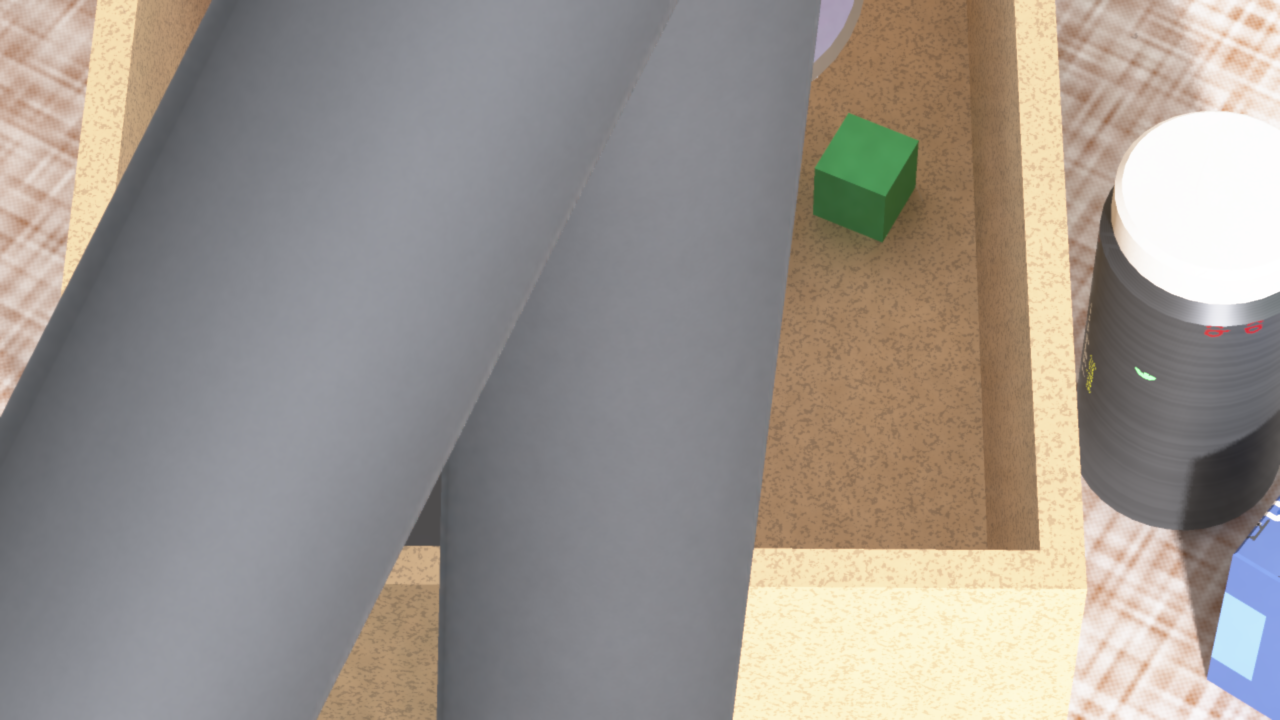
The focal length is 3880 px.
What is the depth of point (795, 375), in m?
1.185
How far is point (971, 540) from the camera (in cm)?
115.1
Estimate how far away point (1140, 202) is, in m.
1.060
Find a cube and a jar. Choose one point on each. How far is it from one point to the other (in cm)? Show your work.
Cube: pixel (865, 177), depth ~ 119.7 cm
Jar: pixel (1186, 326), depth ~ 106.3 cm
Difference in the image plane ~ 9.3 cm
Depth difference = 119.7 - 106.3 = 13.4 cm
Distance = sqrt(difference in the image plane**2 + depth difference**2) = sqrt(9.3**2 + 13.4**2) = 16.3 cm
